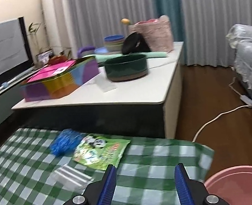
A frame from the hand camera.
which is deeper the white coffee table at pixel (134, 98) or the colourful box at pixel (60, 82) the colourful box
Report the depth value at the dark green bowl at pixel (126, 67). 18.9 inches
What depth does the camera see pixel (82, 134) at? 16.3 inches
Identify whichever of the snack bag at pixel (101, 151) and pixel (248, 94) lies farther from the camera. pixel (248, 94)
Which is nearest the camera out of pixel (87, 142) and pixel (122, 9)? pixel (87, 142)
